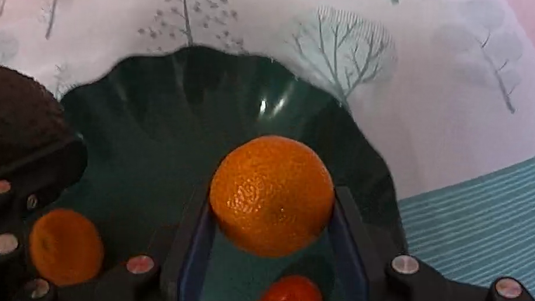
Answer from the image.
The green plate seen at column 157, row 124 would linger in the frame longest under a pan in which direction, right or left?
Left
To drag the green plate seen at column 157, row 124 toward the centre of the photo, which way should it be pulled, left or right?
Right
